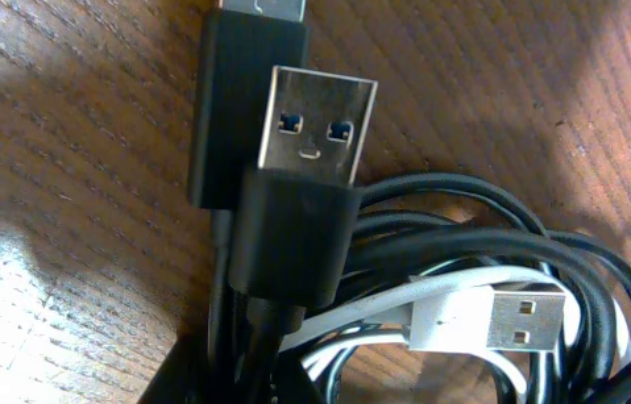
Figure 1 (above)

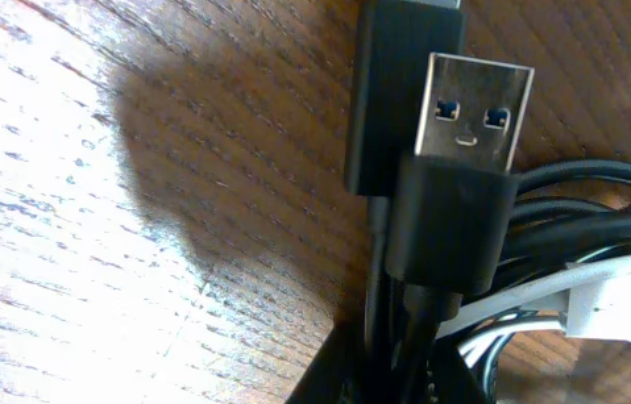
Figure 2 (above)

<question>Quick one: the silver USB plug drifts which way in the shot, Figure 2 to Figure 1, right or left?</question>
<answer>Left</answer>
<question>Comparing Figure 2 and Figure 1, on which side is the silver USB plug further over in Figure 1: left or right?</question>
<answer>Left</answer>
